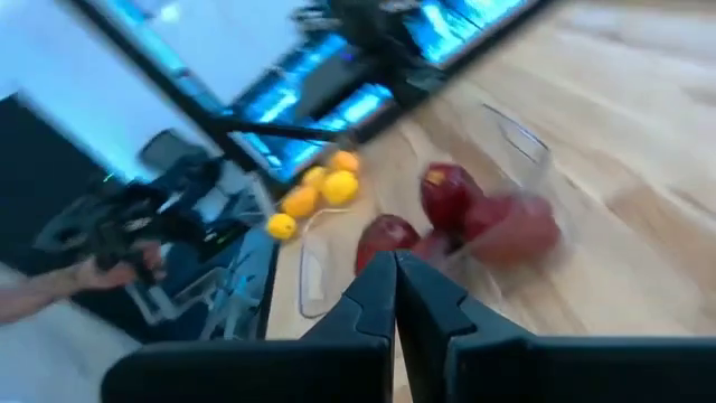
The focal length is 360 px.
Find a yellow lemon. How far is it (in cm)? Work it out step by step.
Location: (282, 223)
Endpoints: (270, 219), (292, 234)
Size in the image = sqrt((292 - 270)**2 + (234 - 219)**2) = 27 px
Actual size ~ 5.1 cm
Depth = focal length * actual size / size in the image = 360 * 5.1 / 27 = 68.0 cm
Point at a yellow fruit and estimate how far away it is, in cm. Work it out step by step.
Location: (339, 189)
Endpoints: (324, 195), (356, 179)
Size in the image = sqrt((356 - 324)**2 + (195 - 179)**2) = 36 px
Actual size ~ 6.4 cm
Depth = focal length * actual size / size in the image = 360 * 6.4 / 36 = 64.0 cm
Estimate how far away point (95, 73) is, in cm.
306.0
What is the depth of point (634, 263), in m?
0.287
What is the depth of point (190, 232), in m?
0.872
